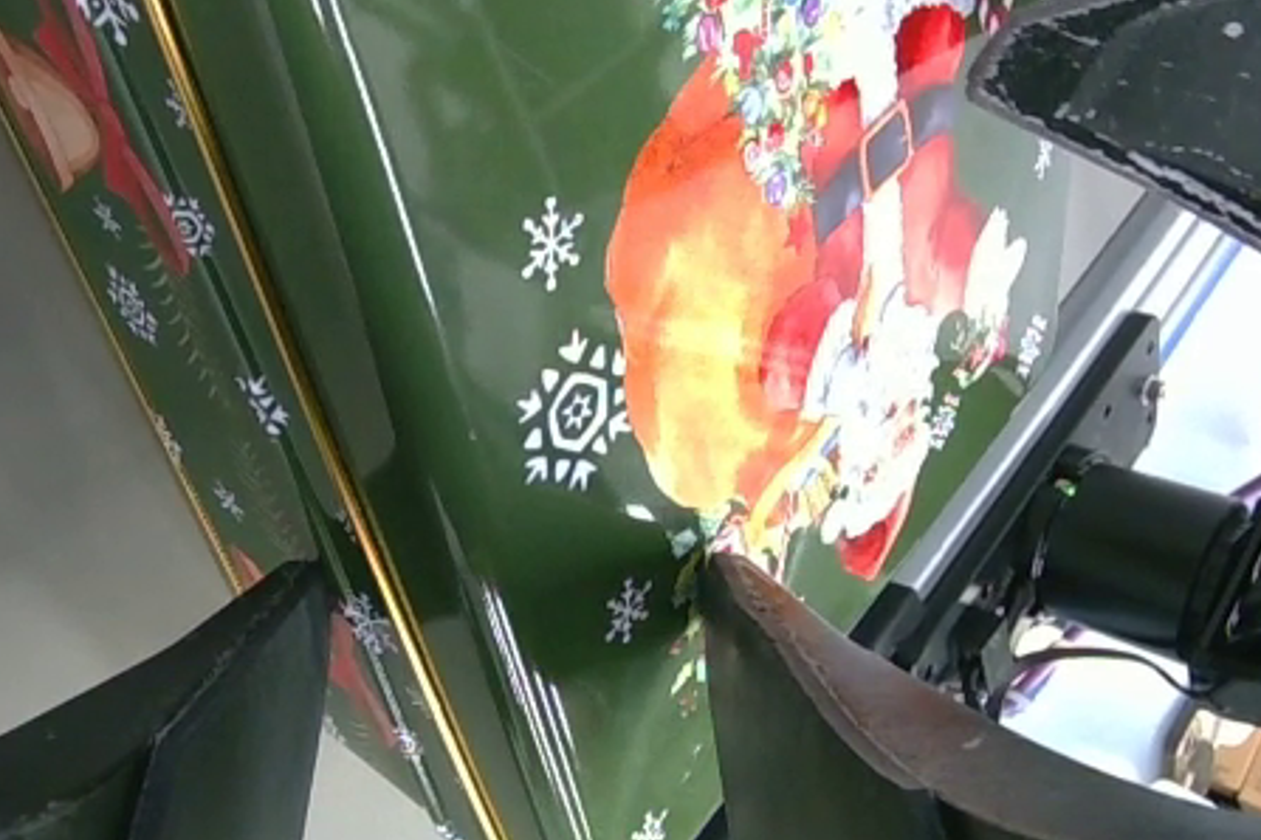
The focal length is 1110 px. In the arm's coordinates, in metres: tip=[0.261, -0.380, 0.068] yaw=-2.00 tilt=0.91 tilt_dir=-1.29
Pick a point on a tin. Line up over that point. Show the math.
Tin: at (435, 243)
Going straight down, the gripper lands at: (512, 583)
Error right in the picture ≈ -0.028 m
Error up in the picture ≈ 0.051 m
Picture right, in the arm's axes = (cos(yaw), sin(yaw)) = (cos(-2.00), sin(-2.00)) = (-0.416, -0.909)
Picture up, in the arm's axes = (-sin(yaw), cos(yaw)) = (0.909, -0.416)
Move = error right · picture right + error up · picture up = -0.028 · (-0.416, -0.909) + 0.051 · (0.909, -0.416) = (0.058, 0.004) m
Target = tip + move = (0.261, -0.380) + (0.058, 0.004) = (0.319, -0.376) m
Length of the move = √(0.058² + 0.004²) = 0.058 m
Lined up before the move (within 0.02 m)? 0.058 ≥ 0.02, so no
